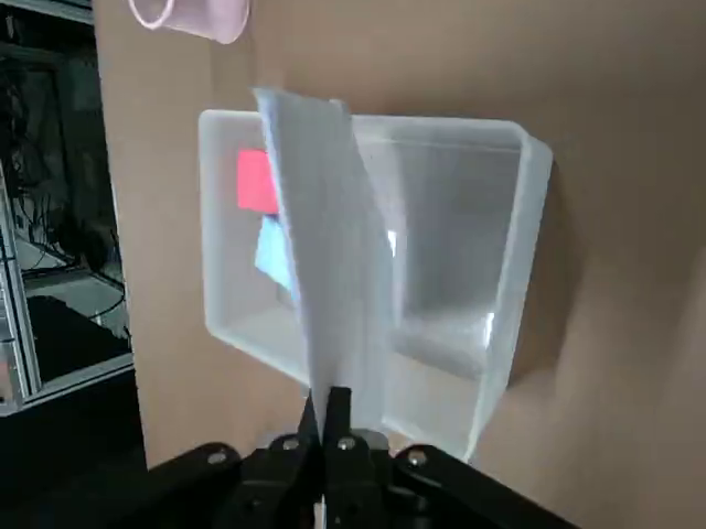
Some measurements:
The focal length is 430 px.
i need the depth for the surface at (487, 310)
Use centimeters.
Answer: 38.3 cm
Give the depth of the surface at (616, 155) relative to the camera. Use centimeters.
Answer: 30.2 cm
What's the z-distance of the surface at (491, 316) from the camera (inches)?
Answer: 15.1 in
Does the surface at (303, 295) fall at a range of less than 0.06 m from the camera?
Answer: no
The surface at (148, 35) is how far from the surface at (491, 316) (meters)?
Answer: 0.624 m
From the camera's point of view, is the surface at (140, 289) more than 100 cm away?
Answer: no
